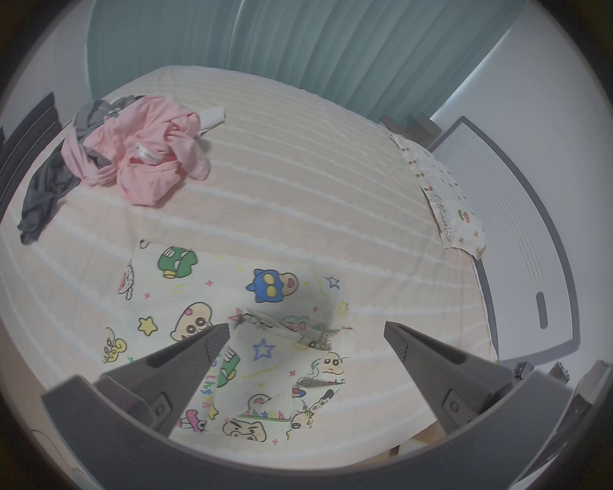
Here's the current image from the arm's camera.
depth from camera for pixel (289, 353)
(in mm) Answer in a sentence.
The distance from the camera to pixel (289, 353) is 160 mm.
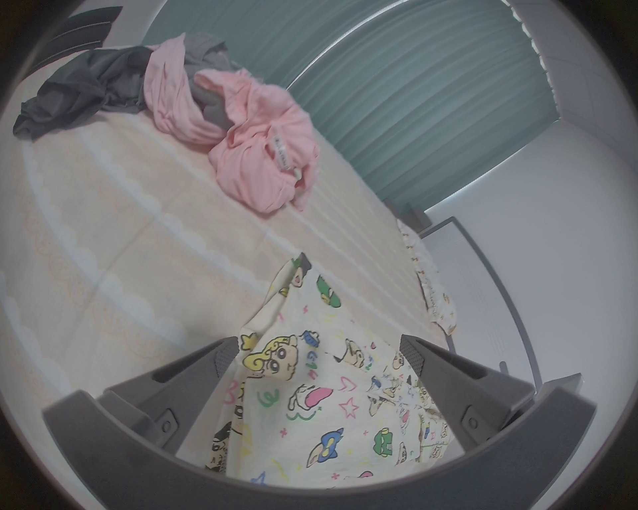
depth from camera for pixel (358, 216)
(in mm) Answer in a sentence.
The distance from the camera to pixel (358, 216) is 555 mm.
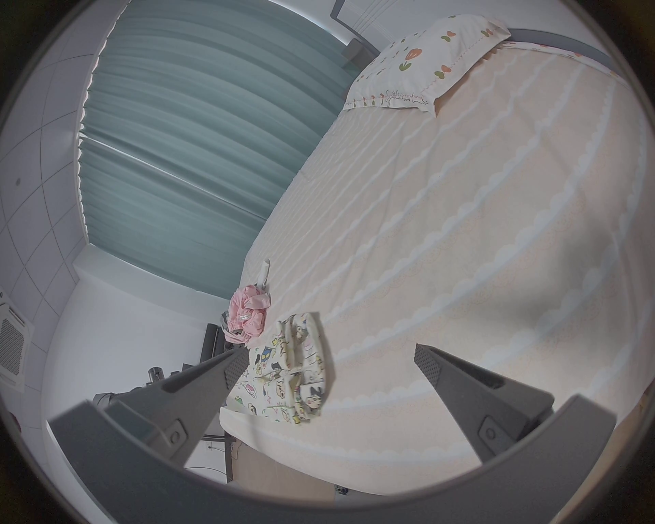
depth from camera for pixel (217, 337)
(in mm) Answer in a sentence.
The distance from the camera to pixel (217, 337) is 2207 mm.
